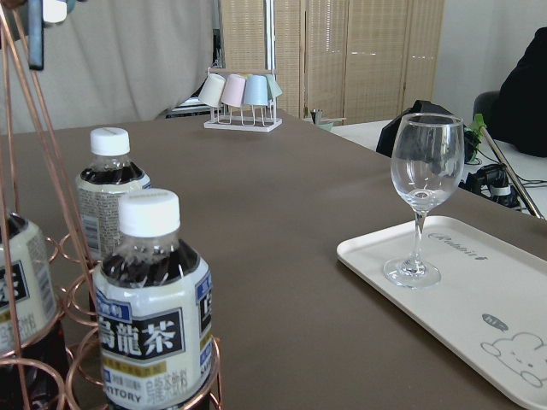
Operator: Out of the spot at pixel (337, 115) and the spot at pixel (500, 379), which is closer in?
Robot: the spot at pixel (500, 379)
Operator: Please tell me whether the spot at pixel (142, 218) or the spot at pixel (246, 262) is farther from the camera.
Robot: the spot at pixel (246, 262)
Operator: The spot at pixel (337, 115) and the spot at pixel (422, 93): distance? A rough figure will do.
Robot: 68 cm
